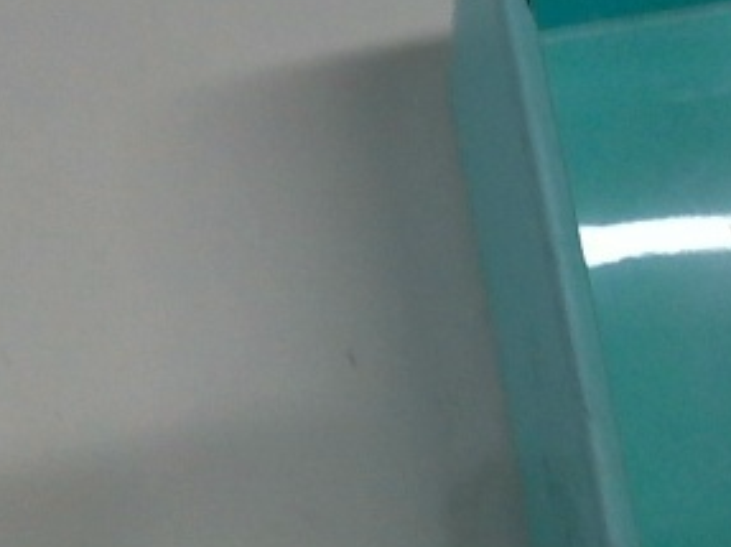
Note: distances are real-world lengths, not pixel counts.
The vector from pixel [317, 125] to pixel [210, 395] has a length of 0.064m.
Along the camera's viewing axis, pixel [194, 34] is 0.232m out.
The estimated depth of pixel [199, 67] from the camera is 0.231m.
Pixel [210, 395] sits 0.211m from the camera.
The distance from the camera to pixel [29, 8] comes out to 0.231m.
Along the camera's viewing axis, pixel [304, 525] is 0.205m out.
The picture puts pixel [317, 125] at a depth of 0.228m.
